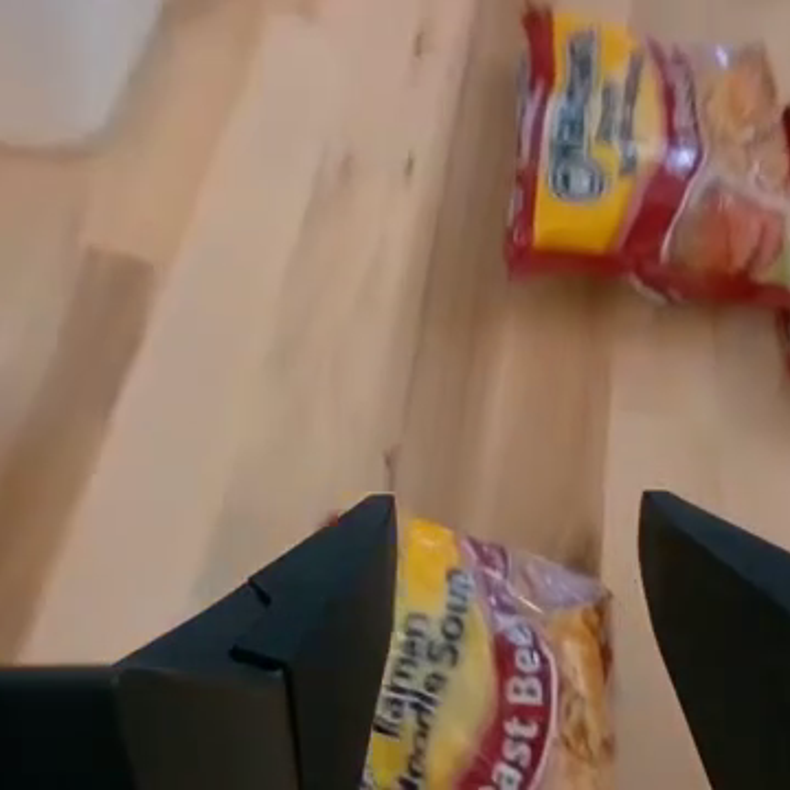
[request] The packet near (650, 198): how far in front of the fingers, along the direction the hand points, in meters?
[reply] 0.187
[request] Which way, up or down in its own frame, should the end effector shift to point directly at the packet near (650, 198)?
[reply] up
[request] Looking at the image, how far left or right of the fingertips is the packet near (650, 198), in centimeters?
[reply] right 6.6
